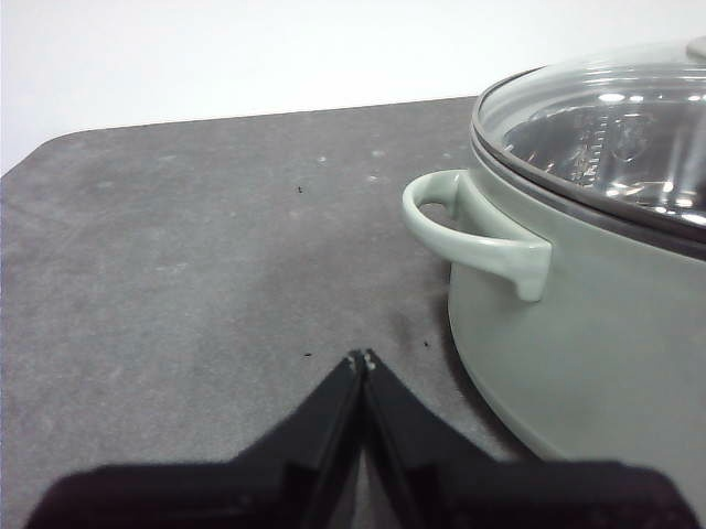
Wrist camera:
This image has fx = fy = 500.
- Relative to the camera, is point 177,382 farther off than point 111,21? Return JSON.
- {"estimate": false}
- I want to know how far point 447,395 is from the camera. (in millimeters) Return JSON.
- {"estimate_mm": 273}
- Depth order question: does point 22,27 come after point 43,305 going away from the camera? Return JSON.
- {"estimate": true}
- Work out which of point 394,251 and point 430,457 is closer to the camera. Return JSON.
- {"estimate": "point 430,457"}
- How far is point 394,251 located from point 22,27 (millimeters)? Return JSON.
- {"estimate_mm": 593}
